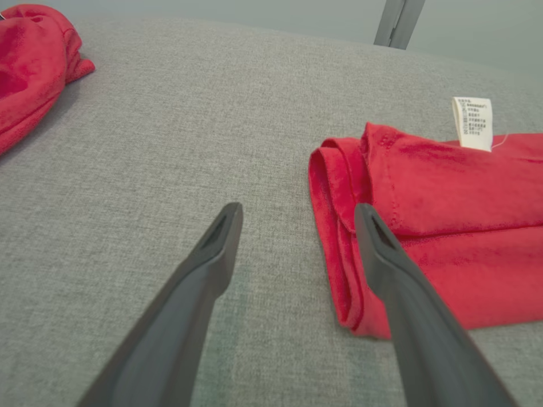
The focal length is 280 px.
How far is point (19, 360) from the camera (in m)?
0.098
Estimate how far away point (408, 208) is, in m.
0.128
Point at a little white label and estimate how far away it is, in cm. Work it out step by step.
Pixel: (471, 107)
Opposite edges: (472, 97), (472, 147)
Size in the image = 147 - 97 = 50 px
Real size ≈ 2.9 cm
Depth = focal length · real size / size in the image = 280 · 2.9 / 50 = 16.2 cm
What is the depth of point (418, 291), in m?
0.069
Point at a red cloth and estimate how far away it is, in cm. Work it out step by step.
Pixel: (520, 221)
Opposite edges: (482, 151), (482, 326)
Size in the image = 326 - 151 = 175 px
Real size ≈ 9.2 cm
Depth = focal length · real size / size in the image = 280 · 9.2 / 175 = 14.7 cm
